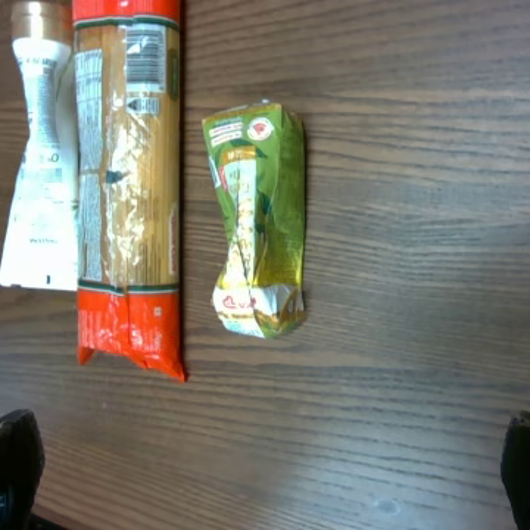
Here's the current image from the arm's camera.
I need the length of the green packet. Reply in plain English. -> Probably 13.6 cm.
